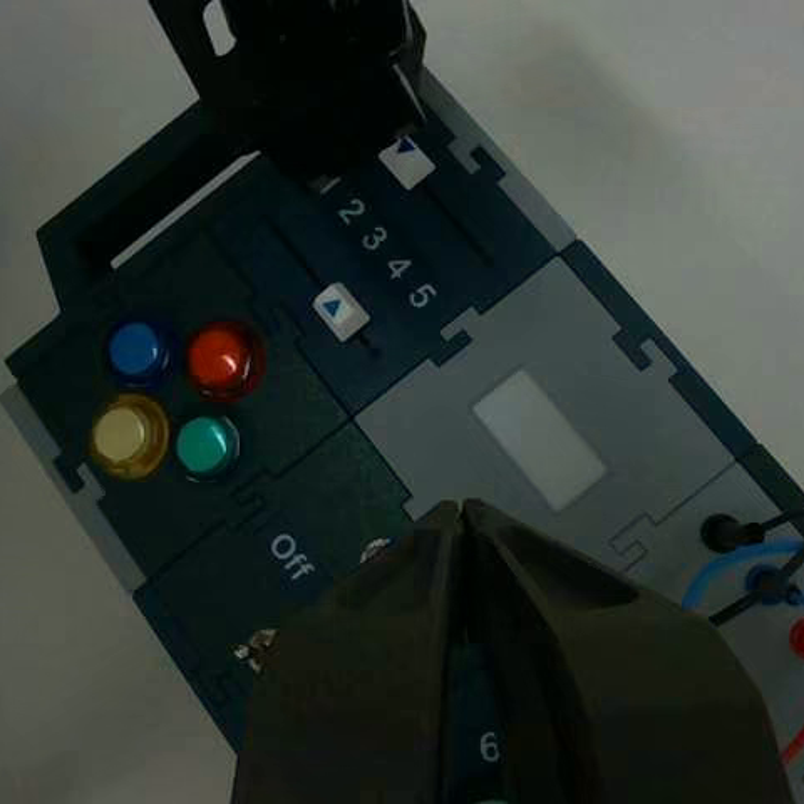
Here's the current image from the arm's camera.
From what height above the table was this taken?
34.9 cm
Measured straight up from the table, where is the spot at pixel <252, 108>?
20.6 cm
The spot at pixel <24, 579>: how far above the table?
0.0 cm
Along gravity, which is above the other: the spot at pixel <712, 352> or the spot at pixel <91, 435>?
the spot at pixel <91, 435>
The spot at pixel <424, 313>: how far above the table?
8.6 cm
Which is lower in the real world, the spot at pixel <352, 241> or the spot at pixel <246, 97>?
the spot at pixel <352, 241>
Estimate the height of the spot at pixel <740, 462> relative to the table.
8.5 cm
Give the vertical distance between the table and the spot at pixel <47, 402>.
8.5 cm
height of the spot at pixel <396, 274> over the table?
8.7 cm
